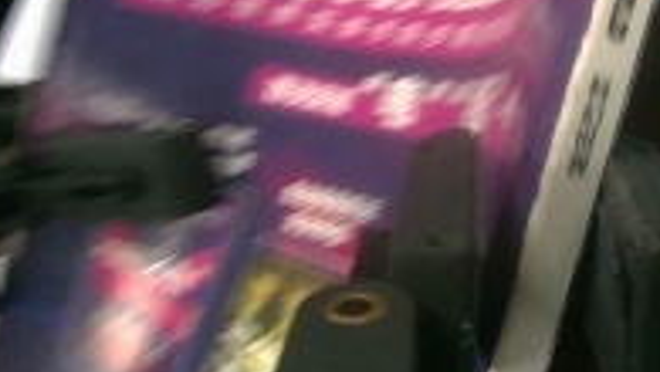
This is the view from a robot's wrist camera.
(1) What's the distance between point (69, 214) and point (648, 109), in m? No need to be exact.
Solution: ~0.14 metres
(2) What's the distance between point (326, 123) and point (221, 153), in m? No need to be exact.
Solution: ~0.03 metres
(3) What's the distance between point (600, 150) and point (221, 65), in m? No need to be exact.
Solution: ~0.12 metres
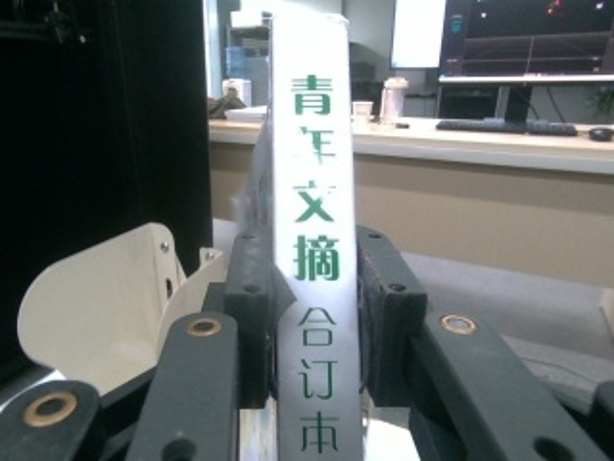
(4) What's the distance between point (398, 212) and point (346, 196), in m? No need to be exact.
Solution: ~1.46 metres
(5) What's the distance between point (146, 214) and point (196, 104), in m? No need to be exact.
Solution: ~0.41 metres
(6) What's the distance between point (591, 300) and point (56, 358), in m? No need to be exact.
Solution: ~2.20 metres
